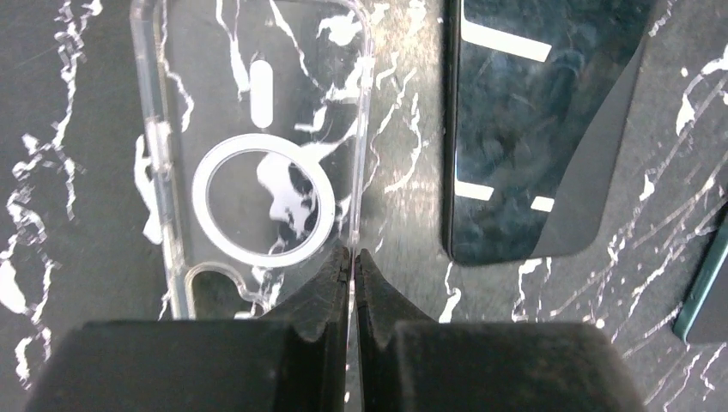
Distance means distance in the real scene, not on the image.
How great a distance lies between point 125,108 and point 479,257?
6.09 inches

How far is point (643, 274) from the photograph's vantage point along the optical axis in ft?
0.631

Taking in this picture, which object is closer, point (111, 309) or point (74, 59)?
point (74, 59)

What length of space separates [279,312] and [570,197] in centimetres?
13.6

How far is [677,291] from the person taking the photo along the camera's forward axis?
20.0 cm

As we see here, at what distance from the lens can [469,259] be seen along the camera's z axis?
16.9 cm

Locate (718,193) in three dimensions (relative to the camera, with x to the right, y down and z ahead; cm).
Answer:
(17.2, -0.8, 17.5)

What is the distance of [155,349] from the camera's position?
0.032 m

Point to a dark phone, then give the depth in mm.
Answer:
[532,129], 143 mm

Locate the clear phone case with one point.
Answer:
[257, 154]

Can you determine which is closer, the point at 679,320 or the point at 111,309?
the point at 111,309

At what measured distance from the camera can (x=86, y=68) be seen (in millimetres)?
125

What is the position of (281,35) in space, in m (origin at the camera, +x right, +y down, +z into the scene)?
(-0.026, -0.060, 0.127)

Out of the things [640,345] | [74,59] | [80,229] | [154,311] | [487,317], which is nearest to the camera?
[74,59]

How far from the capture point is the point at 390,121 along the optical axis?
0.144 metres

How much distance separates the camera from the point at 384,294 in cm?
9.3

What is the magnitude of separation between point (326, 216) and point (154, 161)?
0.229 feet

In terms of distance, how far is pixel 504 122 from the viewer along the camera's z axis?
14.0 centimetres
